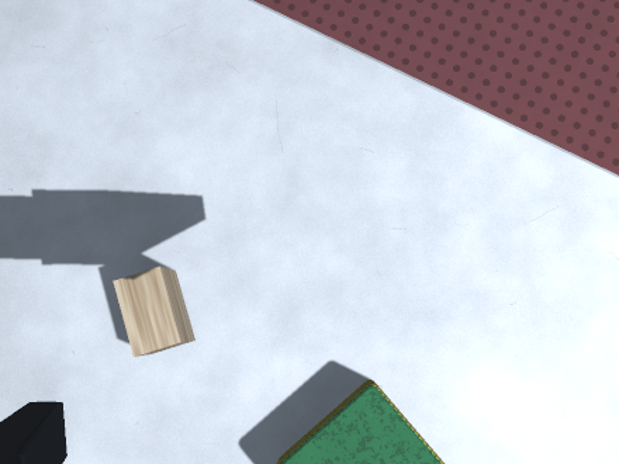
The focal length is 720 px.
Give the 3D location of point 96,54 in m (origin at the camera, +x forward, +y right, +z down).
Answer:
(0.384, -0.114, -0.095)

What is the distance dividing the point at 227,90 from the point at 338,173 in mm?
74

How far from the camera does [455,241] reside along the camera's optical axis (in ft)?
1.18

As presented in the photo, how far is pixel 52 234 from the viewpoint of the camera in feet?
1.22

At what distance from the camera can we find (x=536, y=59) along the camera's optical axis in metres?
1.29

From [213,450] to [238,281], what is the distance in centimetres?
8.4

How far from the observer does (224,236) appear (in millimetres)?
367

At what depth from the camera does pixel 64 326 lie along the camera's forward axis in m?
0.37

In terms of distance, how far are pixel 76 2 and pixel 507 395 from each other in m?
0.30

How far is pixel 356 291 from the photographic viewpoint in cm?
35.9

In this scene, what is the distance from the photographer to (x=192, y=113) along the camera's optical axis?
1.235 feet

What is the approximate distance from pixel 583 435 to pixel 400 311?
105mm

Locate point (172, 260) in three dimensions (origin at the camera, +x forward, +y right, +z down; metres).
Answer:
(0.367, -0.070, 0.015)

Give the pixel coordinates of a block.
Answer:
(154, 311)

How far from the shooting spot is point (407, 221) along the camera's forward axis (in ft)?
1.19
